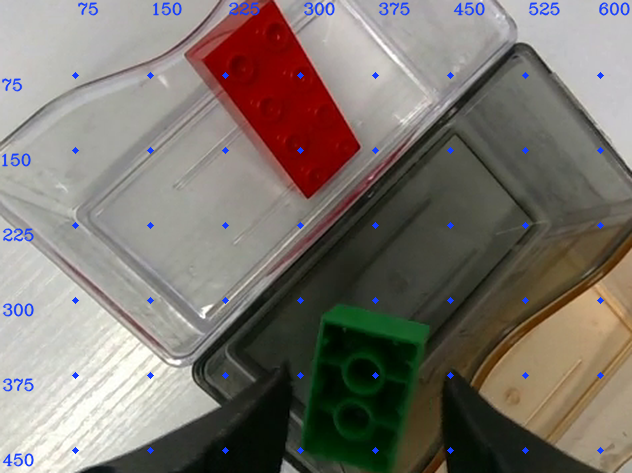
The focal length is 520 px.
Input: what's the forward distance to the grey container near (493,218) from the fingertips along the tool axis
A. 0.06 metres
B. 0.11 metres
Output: B. 0.11 metres
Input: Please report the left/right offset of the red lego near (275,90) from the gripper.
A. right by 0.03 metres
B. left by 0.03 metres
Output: B. left by 0.03 metres
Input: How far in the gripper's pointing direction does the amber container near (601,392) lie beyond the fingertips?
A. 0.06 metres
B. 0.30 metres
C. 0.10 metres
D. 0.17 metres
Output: A. 0.06 metres
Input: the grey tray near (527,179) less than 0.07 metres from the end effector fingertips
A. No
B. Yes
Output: A. No
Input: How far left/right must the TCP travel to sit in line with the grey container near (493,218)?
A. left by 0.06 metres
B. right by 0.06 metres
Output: B. right by 0.06 metres
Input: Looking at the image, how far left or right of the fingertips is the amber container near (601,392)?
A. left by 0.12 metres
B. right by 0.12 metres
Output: B. right by 0.12 metres
